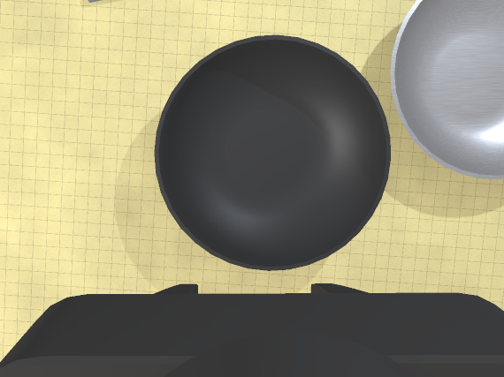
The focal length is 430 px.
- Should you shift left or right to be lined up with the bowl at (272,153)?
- right
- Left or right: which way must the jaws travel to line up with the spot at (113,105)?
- left
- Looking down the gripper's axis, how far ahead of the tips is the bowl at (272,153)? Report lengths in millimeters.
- 189 mm
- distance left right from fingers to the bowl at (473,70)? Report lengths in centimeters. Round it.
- right: 18 cm
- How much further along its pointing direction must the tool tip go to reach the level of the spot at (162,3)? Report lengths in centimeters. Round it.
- 20 cm
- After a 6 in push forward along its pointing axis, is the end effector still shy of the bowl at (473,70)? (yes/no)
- yes
